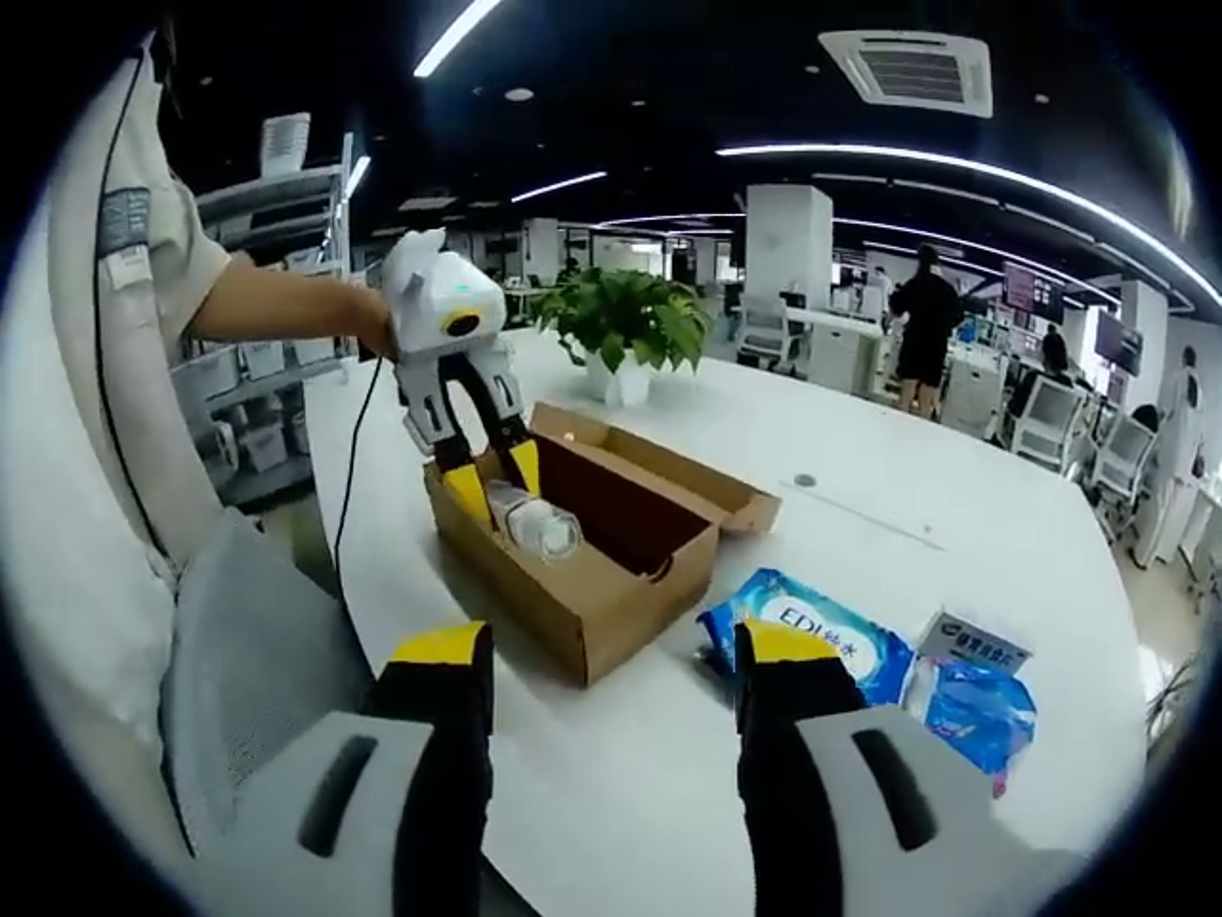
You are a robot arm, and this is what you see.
Q: Cropping away the upper part of the picture bit by bit, which of the potted plant or the bottle at 537,526 is the last to remain? Answer in JSON.
A: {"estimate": "the bottle"}
Q: Does the bottle at 537,526 fail to be farther from the camera than the potted plant? Answer in JSON.
A: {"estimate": "yes"}
Q: Turn the image a quarter turn anticlockwise: which of the potted plant or the bottle at 537,526 is then nearer the right-hand edge? Answer in JSON.
A: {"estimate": "the bottle"}
